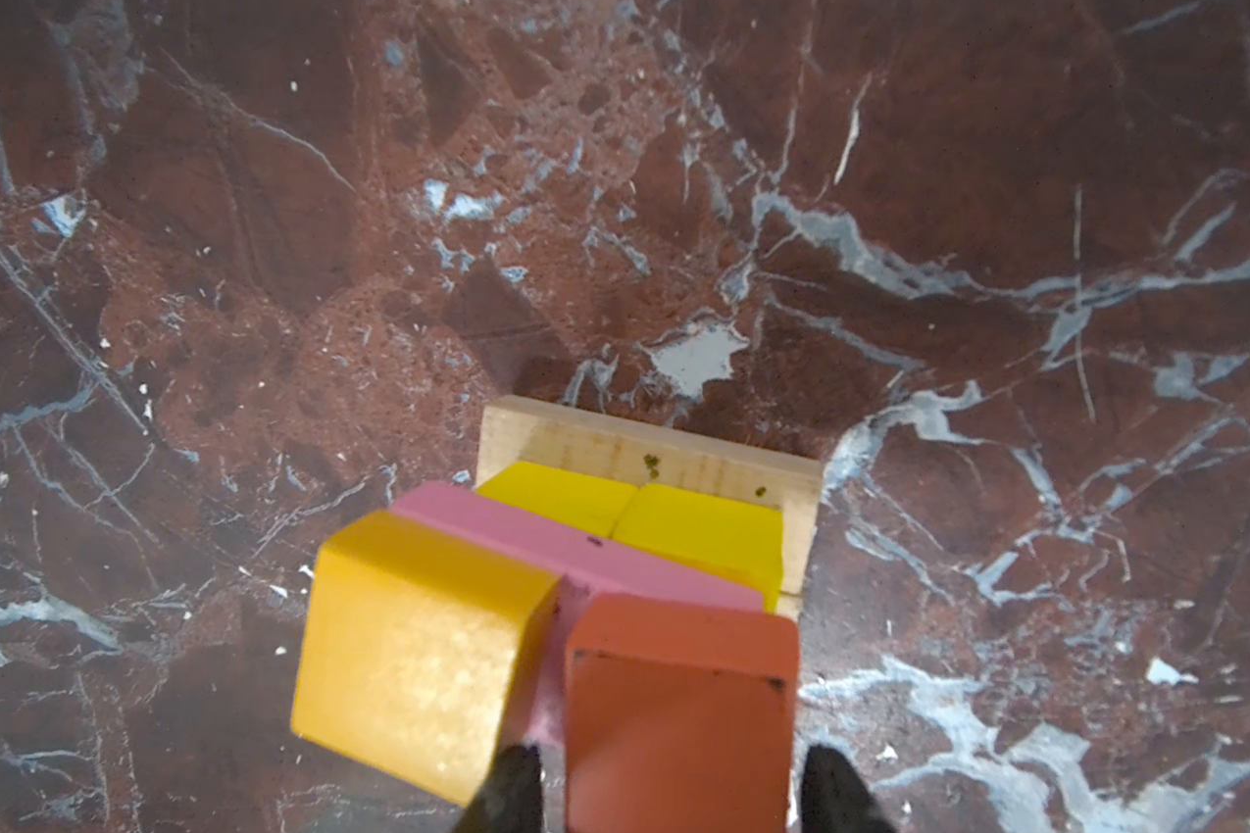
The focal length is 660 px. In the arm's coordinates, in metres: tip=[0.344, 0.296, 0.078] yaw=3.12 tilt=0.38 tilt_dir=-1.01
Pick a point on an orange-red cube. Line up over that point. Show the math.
Orange-red cube: pixel (678, 744)
Spot straight below the gripper: (655, 779)
Error right in the image ≈ 0.006 m
Error up in the image ≈ 0.012 m
Image right, in the arm's axes = (cos(yaw), sin(yaw)) = (cos(3.12), sin(3.12)) = (-1.000, 0.022)
Image up, in the arm's axes = (-sin(yaw), cos(yaw)) = (-0.022, -1.000)
Move = error right × image right + error up × image up = 0.006 × (-1.000, 0.022) + 0.012 × (-0.022, -1.000) = (-0.006, -0.012) m
Target = tip + move = (0.344, 0.296) + (-0.006, -0.012) = (0.338, 0.284) m
Distance to move = √((-0.006)² + (-0.012)²) = 0.013 m
Lined up already (within 0.02 m)? 0.013 < 0.02, so yes
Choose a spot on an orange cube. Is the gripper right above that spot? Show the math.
Orange cube: pixel (419, 653)
Spot straight below the gripper: (655, 779)
Error right in the image ≈ -0.030 m
Error up in the image ≈ 0.019 m
Image right, in the arm's axes = (cos(yaw), sin(yaw)) = (cos(3.12), sin(3.12)) = (-1.000, 0.022)
Image up, in the arm's axes = (-sin(yaw), cos(yaw)) = (-0.022, -1.000)
Move = error right × image right + error up × image up = -0.030 × (-1.000, 0.022) + 0.019 × (-0.022, -1.000) = (0.030, -0.020) m
Target = tip + move = (0.344, 0.296) + (0.030, -0.020) = (0.374, 0.276) m
Distance to move = √(0.030² + (-0.020)²) = 0.036 m
Lined up (within 0.02 m)? 0.036 ≥ 0.02, so no
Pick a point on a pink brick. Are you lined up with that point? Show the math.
Pink brick: pixel (460, 515)
Spot straight below the gripper: (655, 779)
Error right in the image ≈ -0.034 m
Error up in the image ≈ 0.030 m
Image right, in the arm's axes = (cos(yaw), sin(yaw)) = (cos(3.12), sin(3.12)) = (-1.000, 0.022)
Image up, in the arm's axes = (-sin(yaw), cos(yaw)) = (-0.022, -1.000)
Move = error right × image right + error up × image up = -0.034 × (-1.000, 0.022) + 0.030 × (-0.022, -1.000) = (0.033, -0.031) m
Target = tip + move = (0.344, 0.296) + (0.033, -0.031) = (0.377, 0.265) m
Distance to move = √(0.033² + (-0.031)²) = 0.045 m
Lined up (within 0.02 m)? 0.045 ≥ 0.02, so no
